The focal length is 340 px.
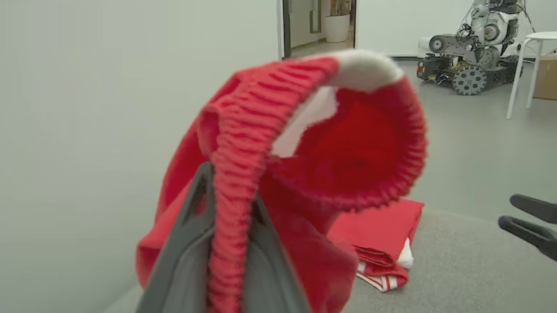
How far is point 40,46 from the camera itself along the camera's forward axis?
1.581 feet

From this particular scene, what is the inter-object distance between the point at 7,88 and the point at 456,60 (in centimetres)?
355.7

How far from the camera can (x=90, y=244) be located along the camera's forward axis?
63.1 centimetres

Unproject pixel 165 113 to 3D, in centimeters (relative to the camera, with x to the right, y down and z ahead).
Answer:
(-25.7, -9.9, 75.3)

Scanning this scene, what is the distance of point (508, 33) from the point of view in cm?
312.9

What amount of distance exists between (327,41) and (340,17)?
1.143ft

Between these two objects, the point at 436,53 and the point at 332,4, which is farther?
the point at 332,4

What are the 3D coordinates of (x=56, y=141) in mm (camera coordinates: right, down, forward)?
(-384, -26, 533)

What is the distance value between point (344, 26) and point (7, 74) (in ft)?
15.034

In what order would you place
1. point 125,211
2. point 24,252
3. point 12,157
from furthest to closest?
point 125,211 → point 24,252 → point 12,157

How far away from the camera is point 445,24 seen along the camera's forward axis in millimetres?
3702

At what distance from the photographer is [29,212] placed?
0.510 metres

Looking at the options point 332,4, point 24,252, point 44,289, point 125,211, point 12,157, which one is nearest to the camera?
point 12,157

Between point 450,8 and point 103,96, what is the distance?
3.862 metres

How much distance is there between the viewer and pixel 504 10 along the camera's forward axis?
10.113ft

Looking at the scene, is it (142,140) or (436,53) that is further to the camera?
(436,53)

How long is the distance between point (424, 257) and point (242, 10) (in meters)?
0.757

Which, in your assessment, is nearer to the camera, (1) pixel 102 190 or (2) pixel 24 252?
(2) pixel 24 252

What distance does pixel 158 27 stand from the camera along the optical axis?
27.18 inches

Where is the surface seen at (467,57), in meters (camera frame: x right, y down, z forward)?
(1.611, -0.858, 3.266)

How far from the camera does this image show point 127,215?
2.308 ft

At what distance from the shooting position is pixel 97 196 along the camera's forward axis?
2.054 feet

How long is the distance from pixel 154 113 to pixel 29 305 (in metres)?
0.447
